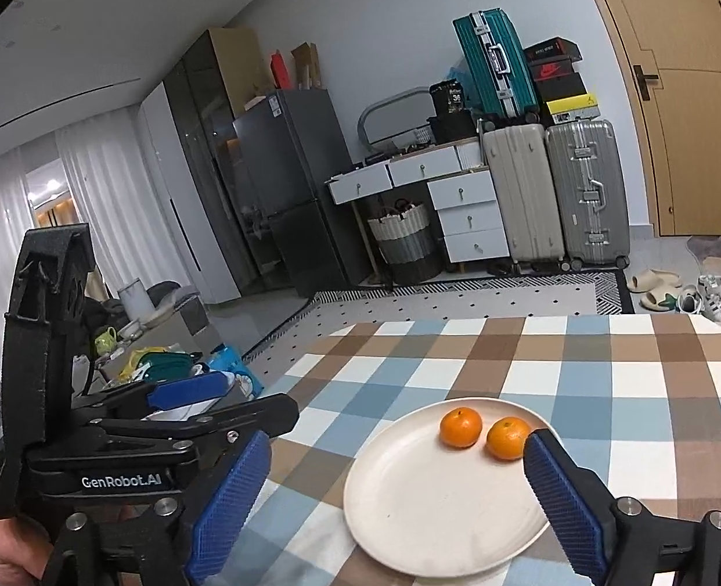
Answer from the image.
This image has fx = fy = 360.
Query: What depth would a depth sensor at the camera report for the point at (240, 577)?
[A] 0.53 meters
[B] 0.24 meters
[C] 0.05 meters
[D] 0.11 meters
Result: B
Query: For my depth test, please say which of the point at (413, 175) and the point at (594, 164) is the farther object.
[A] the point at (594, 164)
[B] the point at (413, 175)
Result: B
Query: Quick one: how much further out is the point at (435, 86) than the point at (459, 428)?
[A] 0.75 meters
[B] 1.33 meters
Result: B
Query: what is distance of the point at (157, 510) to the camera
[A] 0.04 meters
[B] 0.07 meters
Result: B
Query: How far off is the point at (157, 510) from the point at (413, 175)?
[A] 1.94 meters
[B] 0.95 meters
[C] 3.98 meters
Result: A
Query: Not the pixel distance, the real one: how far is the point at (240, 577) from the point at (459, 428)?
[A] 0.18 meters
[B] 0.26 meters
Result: B
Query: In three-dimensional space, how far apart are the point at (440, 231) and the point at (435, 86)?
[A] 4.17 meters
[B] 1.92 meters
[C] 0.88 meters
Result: C
